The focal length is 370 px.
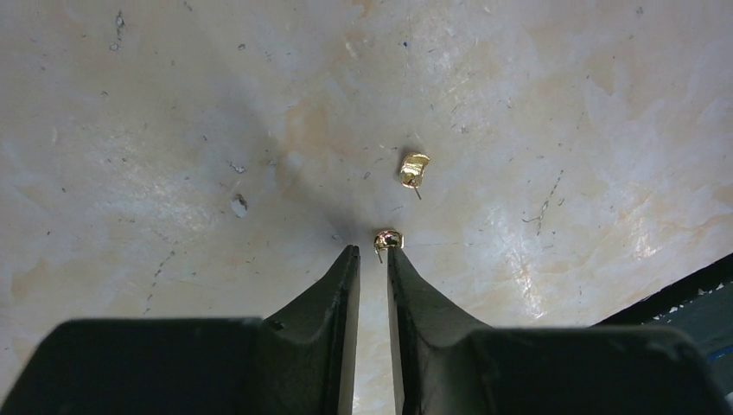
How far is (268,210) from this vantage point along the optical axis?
142 millimetres

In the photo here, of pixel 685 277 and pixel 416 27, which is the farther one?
pixel 685 277

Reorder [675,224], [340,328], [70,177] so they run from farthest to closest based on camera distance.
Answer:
[675,224] → [70,177] → [340,328]

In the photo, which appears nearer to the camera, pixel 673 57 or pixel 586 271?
pixel 673 57

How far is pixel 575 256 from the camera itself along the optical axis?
18.5 cm

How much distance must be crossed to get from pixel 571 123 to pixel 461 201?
55 millimetres

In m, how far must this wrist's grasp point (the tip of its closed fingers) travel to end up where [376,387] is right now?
0.090

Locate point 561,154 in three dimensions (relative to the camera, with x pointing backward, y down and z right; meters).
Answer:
(-0.158, -0.023, 0.080)

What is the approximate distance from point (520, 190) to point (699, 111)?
3.45 inches

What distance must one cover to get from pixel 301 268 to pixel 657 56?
16.7 centimetres

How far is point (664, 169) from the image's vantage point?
17.3 cm

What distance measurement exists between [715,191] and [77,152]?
27.6 cm

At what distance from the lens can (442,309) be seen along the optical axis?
8.4 centimetres

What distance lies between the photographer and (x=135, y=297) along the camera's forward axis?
146 millimetres

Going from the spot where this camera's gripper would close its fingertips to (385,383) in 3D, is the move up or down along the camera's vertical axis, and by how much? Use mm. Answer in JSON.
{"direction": "down", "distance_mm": 74}

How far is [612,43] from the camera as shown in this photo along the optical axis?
14.1 cm

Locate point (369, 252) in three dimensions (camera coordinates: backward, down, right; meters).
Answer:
(-0.159, 0.019, -0.001)

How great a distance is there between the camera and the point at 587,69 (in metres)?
0.143

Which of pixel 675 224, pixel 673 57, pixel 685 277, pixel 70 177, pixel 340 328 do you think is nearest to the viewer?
pixel 340 328

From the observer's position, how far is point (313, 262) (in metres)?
0.155

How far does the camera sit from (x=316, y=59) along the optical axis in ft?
0.401

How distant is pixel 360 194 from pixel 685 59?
0.471ft

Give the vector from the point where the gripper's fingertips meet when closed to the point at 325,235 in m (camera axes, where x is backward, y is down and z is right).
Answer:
(-0.002, -0.008, -0.019)

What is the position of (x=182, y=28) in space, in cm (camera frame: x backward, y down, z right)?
(-11.1, -5.3, -5.7)

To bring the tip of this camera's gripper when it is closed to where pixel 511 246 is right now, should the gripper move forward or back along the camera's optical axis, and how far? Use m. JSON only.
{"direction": "forward", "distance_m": 0.025}

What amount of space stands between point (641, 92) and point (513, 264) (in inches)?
3.59

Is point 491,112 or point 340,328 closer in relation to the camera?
point 340,328
